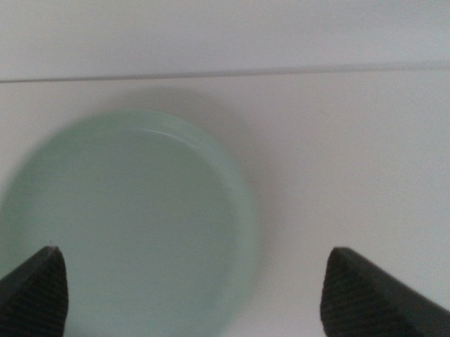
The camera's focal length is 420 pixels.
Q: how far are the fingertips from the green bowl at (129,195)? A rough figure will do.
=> 19 centimeters
